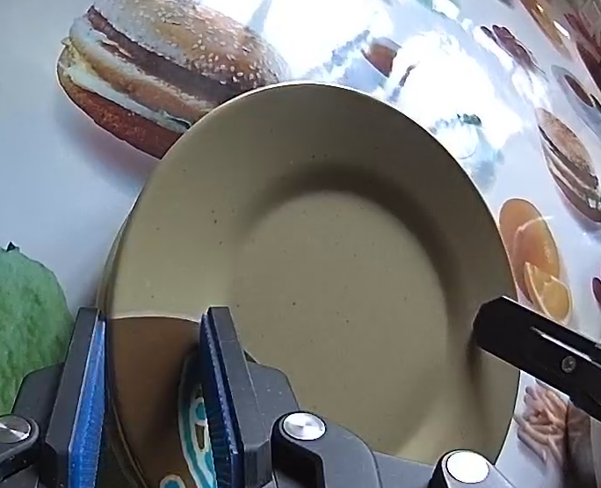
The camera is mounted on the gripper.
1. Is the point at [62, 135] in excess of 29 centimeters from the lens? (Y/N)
N
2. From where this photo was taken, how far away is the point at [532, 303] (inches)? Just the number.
10.8
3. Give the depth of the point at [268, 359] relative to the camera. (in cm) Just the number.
14.2
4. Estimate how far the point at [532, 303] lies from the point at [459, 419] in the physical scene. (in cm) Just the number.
12.7
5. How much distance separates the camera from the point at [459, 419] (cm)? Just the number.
17.3
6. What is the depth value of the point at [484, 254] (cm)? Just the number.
19.0
